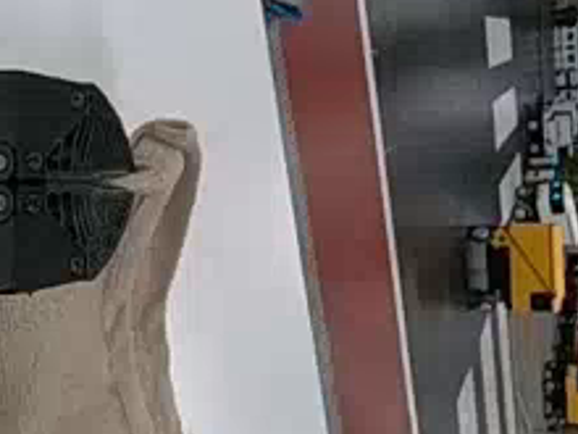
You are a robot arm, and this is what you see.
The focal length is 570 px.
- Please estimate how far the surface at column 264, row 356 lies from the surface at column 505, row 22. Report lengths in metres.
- 7.94 meters
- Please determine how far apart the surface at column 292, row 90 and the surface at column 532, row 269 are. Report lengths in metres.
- 3.20 meters
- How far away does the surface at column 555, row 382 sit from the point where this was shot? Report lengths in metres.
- 8.66 meters
